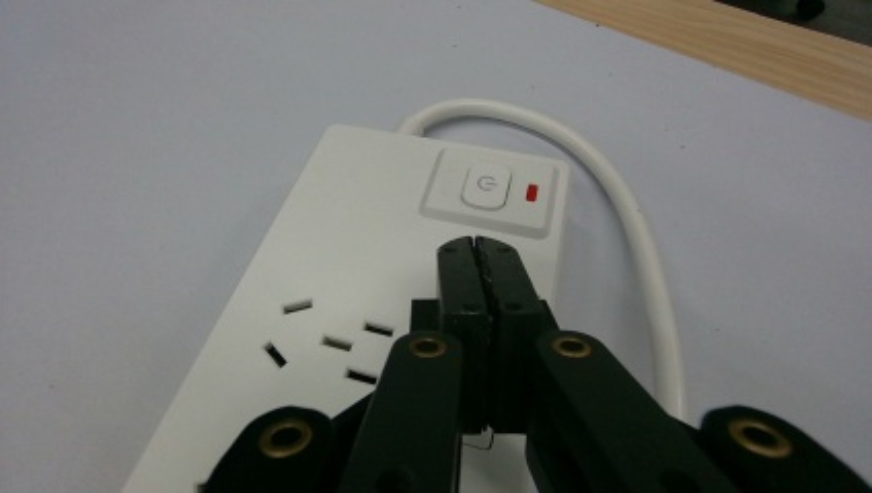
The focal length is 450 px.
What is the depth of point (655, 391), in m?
0.13
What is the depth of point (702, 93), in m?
0.19
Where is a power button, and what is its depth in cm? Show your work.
Pixel: (488, 179)
Edge pixels: (468, 181), (506, 190)
Apparent span = √((506 - 468)² + (190 - 181)²) = 39 px
Real span ≈ 1.2 cm
Depth = focal length × real span / apparent span = 450 × 1.2 / 39 = 13.8 cm
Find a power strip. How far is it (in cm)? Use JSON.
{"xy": [395, 192], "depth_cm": 13.9}
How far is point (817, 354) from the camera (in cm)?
13.0
